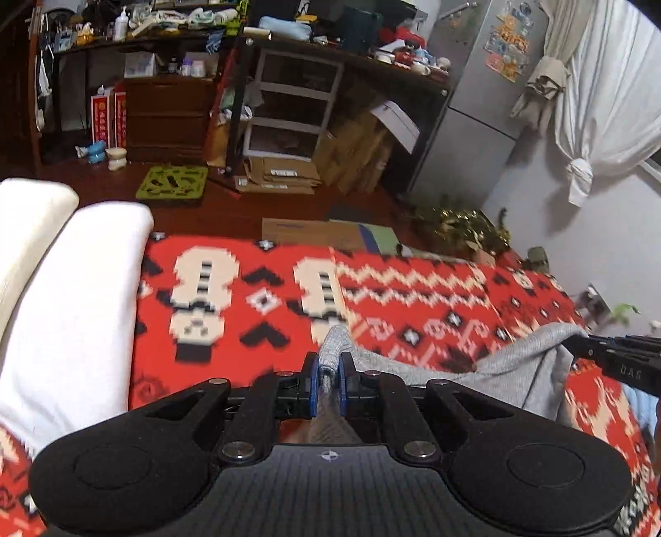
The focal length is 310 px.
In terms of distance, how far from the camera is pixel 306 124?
1.576 meters

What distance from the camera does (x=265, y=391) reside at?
0.298ft

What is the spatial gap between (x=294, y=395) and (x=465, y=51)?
1650mm

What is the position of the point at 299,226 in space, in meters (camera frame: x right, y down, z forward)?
(-0.130, -0.265, 1.265)

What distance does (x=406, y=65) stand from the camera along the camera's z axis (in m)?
1.148

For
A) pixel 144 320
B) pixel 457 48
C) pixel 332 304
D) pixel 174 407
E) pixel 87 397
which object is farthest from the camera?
pixel 457 48

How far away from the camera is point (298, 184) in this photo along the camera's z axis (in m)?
1.485

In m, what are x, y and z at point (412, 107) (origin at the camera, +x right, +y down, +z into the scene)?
(0.427, -0.952, 1.369)

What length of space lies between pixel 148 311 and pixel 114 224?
102 millimetres

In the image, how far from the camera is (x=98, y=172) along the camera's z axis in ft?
3.987

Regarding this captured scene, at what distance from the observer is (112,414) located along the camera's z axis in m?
0.159

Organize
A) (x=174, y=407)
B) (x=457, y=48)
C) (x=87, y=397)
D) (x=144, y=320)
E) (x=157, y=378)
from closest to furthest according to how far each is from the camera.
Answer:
(x=174, y=407), (x=87, y=397), (x=157, y=378), (x=144, y=320), (x=457, y=48)

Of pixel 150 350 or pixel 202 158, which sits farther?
pixel 202 158

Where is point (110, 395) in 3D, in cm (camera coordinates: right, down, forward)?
(-15.4, 7.4, 16.5)

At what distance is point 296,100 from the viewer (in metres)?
1.472

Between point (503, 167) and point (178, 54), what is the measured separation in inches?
76.77

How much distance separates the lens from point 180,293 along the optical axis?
0.277m

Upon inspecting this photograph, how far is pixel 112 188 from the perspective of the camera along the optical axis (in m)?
1.151

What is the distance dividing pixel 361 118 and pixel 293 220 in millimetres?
686

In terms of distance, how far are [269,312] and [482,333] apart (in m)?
0.259

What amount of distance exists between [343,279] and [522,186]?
5.371 feet

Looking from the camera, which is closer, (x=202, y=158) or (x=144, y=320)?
(x=144, y=320)

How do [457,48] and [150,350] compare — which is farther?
[457,48]
